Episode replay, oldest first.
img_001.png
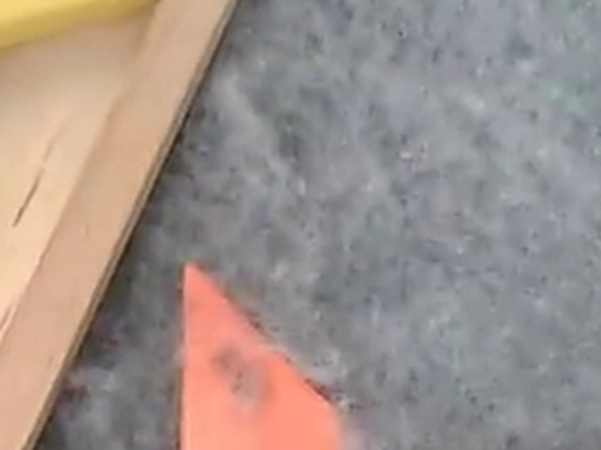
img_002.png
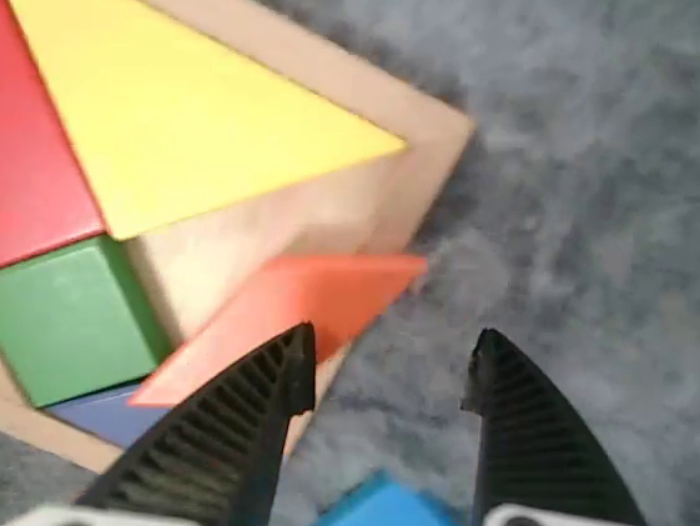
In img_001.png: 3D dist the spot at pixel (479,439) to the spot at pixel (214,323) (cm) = 5.0
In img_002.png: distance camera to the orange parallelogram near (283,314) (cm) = 13.1
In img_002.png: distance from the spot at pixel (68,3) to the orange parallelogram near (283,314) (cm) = 7.9
